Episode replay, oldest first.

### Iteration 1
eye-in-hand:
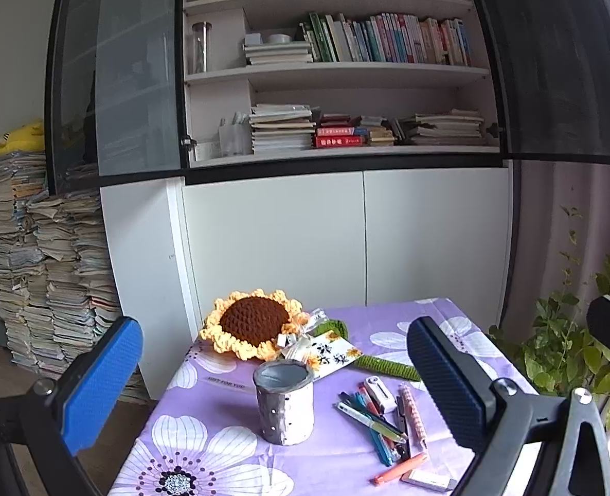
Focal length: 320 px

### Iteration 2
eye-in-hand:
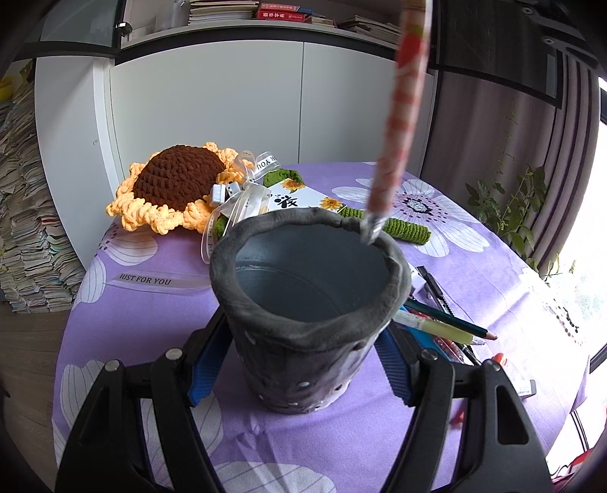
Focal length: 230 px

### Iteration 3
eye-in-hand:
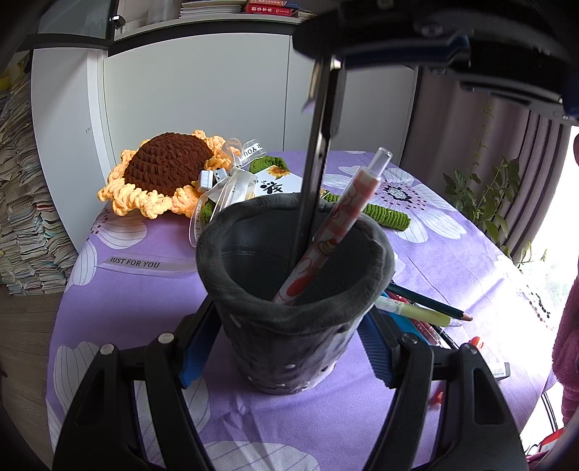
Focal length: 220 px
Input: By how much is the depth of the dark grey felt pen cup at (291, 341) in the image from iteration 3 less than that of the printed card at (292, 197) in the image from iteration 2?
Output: 20.1 cm
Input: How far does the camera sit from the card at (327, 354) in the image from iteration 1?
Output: about 50.5 cm
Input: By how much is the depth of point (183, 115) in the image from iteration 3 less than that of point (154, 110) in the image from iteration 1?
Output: 19.0 cm
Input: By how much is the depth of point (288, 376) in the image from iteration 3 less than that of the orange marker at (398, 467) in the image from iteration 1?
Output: 20.1 cm
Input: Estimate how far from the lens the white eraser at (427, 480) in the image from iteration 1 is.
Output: about 26.0 cm
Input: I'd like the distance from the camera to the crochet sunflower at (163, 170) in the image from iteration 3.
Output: about 22.0 cm
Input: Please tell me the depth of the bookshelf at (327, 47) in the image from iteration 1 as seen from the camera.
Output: about 89.0 cm
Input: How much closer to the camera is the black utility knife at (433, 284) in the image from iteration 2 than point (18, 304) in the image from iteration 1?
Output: 77.9 cm
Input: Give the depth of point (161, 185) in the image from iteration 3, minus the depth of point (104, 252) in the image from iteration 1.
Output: -67.4 cm
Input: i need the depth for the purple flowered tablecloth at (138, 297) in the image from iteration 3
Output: about 15.5 cm
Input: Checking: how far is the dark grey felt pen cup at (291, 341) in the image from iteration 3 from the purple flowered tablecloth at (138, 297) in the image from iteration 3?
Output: about 16.6 cm
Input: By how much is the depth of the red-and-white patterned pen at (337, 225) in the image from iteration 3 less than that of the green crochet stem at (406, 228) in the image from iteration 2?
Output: 16.5 cm
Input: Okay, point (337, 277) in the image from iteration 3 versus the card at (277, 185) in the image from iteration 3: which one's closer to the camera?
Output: point (337, 277) in the image from iteration 3
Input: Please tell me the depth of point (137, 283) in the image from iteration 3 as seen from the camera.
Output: about 16.7 cm
